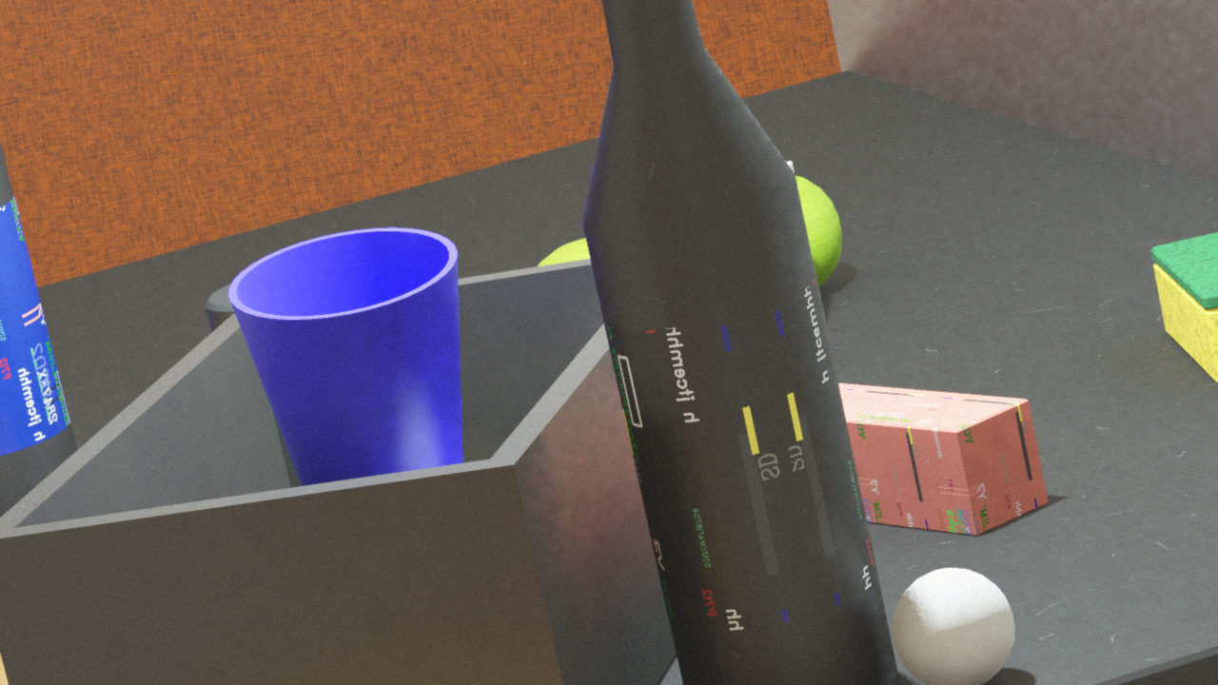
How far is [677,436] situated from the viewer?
4.930 ft

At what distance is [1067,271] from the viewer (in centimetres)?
209.3

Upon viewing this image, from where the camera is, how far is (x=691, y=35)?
149.4cm

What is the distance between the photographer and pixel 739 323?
1489 mm

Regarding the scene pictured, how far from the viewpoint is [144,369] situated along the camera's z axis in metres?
2.316

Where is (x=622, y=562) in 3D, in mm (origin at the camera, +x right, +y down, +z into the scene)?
(5, 80, 1581)

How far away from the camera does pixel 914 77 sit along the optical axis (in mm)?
2610

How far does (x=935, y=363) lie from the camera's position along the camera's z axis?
197.5cm

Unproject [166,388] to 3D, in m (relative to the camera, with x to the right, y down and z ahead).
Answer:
(-0.172, 0.018, 1.696)

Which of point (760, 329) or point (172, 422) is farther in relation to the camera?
point (172, 422)

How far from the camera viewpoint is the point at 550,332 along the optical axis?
1.764 m

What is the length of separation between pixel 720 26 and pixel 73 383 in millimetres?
2522

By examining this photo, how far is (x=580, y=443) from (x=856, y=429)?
0.216m

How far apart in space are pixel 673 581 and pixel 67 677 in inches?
8.47

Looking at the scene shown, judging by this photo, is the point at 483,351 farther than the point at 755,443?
Yes

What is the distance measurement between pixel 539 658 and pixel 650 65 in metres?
0.206

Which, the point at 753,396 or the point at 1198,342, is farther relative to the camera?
the point at 1198,342
